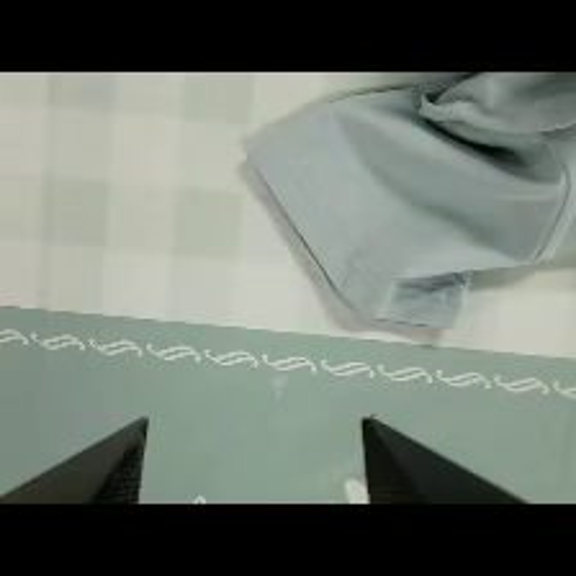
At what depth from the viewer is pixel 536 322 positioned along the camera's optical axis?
36.9 centimetres

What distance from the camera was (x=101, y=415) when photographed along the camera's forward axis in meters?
0.38

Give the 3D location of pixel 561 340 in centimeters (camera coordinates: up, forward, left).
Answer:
(-1.3, 37.0, -19.5)

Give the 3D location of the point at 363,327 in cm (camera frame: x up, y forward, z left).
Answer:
(-0.5, 37.2, -7.2)

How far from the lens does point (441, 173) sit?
342 mm

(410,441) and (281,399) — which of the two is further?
(281,399)

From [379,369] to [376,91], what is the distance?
17.0 centimetres

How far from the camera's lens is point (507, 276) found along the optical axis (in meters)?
0.37

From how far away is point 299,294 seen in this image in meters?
0.37

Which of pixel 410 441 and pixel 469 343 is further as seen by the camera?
pixel 469 343

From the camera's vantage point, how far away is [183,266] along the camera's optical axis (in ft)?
1.21

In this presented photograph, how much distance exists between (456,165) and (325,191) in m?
0.08

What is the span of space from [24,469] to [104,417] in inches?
2.48

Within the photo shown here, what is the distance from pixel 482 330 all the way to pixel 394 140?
0.13 meters

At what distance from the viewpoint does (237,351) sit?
0.38 metres

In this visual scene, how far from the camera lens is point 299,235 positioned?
1.208 ft

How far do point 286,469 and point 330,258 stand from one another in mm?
138

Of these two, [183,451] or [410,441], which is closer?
[410,441]

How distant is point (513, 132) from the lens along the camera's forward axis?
0.33 m

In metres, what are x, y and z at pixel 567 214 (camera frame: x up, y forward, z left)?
(0.059, 0.331, -0.177)

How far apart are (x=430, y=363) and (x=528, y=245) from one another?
9.1 centimetres
